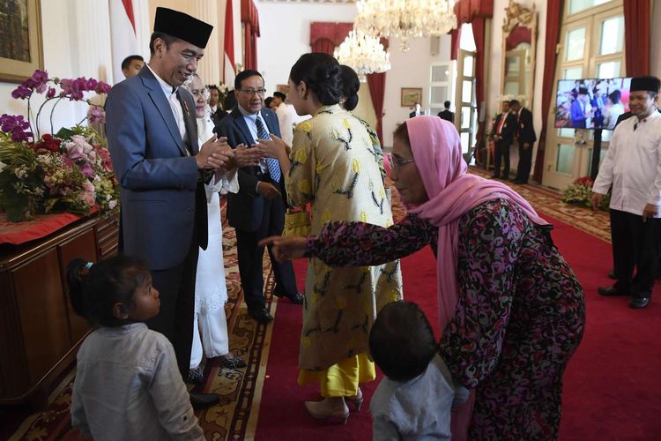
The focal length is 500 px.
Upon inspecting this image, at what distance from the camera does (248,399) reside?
7.98 feet

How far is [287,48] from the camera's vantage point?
1534 cm

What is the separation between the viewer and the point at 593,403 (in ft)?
7.98

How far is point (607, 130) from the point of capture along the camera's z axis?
7703 mm

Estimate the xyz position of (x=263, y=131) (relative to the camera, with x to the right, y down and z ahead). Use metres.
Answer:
(-0.42, -0.55, 3.12)

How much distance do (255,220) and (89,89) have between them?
3.97 ft

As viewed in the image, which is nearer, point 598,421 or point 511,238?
point 511,238

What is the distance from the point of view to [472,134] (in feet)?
43.4

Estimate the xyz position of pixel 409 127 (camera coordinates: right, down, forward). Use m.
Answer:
(0.21, -0.25, 1.36)

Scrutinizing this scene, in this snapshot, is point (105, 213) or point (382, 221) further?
point (105, 213)

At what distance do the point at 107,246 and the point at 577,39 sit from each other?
27.2 ft

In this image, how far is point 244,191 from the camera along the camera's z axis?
9.77 feet

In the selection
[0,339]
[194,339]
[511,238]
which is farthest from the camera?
[194,339]

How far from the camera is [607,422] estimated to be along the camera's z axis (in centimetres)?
228

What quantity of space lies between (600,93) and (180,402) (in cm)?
736

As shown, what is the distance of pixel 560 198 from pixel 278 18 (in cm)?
1067

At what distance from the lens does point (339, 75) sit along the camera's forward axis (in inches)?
79.8

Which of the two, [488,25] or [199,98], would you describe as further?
[488,25]

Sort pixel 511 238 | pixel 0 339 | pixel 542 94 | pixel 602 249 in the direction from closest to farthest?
1. pixel 511 238
2. pixel 0 339
3. pixel 602 249
4. pixel 542 94

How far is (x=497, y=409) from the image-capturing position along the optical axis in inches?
53.9

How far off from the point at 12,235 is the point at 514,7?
10.3 m

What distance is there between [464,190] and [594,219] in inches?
232

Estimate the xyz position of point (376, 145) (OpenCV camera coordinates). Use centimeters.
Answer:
(20, -33, 223)
